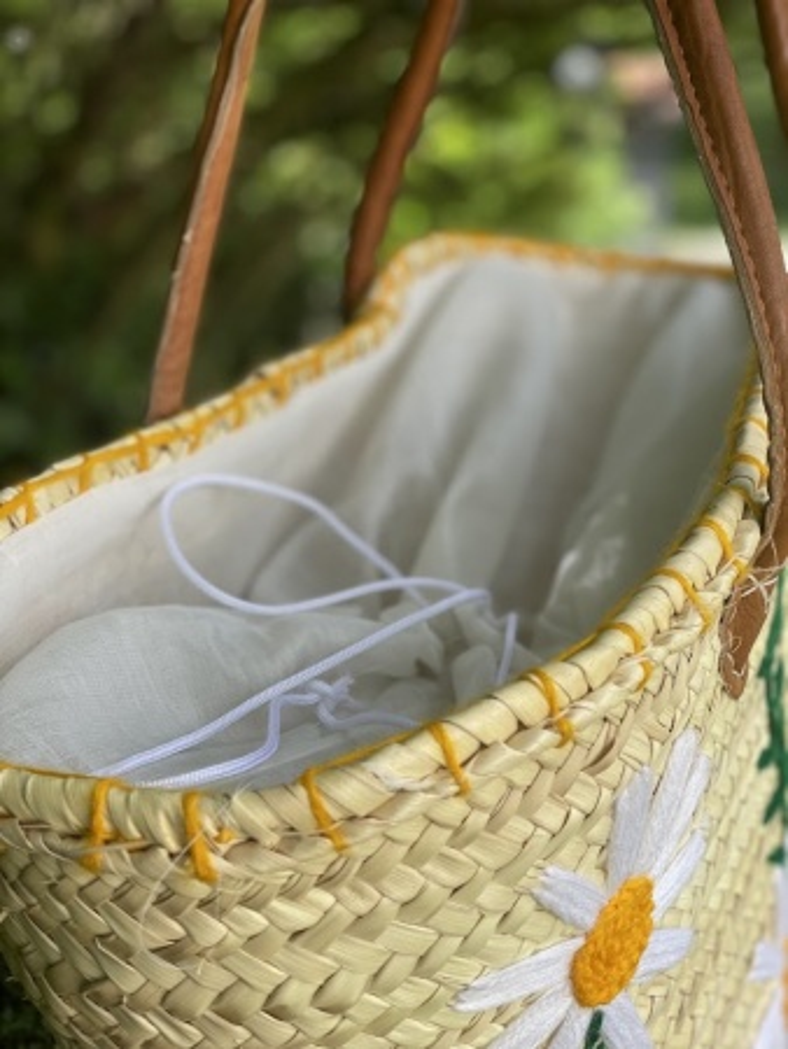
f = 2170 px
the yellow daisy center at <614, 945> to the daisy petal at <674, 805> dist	0.041 metres
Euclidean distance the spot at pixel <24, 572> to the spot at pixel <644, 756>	0.187 metres
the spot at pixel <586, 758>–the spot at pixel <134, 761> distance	0.119 metres
